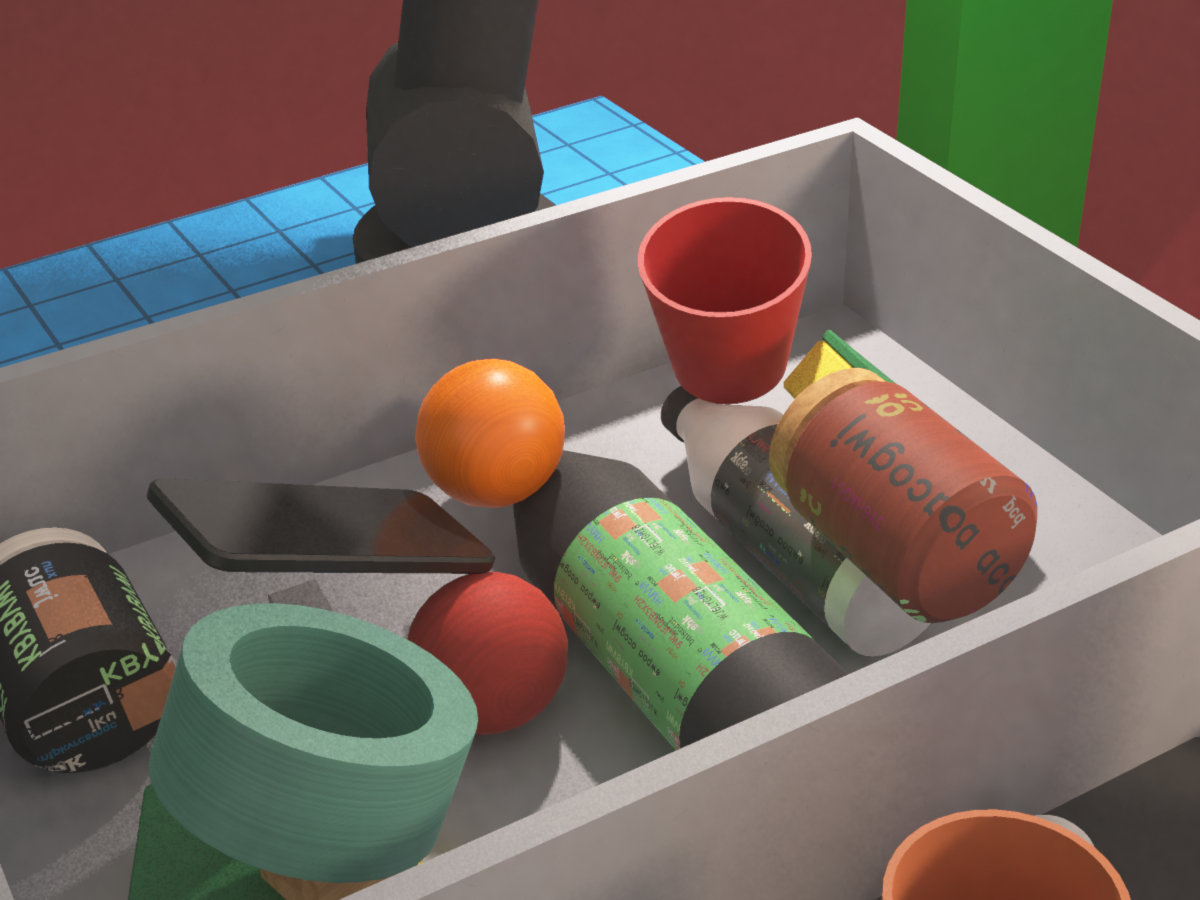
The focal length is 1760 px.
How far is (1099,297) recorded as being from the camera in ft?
2.90

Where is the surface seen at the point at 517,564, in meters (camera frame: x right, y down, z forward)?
(-0.042, 0.058, 0.896)

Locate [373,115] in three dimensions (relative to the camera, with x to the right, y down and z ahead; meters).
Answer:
(-0.138, -0.204, 1.071)

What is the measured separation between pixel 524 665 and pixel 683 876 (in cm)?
14.7

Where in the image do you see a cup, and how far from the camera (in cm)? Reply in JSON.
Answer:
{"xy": [721, 277], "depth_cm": 93.9}

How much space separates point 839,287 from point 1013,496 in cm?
38.3

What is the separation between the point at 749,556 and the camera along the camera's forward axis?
2.938 feet

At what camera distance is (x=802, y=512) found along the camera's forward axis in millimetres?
783

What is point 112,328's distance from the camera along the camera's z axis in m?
1.10

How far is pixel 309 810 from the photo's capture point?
59.1 cm

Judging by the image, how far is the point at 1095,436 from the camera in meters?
0.92

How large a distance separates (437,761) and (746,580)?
8.31 inches

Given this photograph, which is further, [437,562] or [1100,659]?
[437,562]

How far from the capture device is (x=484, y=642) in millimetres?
753

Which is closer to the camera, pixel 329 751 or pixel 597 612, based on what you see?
pixel 329 751

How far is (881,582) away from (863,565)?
1.2cm

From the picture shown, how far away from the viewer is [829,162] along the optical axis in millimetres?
1031

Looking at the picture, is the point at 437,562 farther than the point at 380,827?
Yes
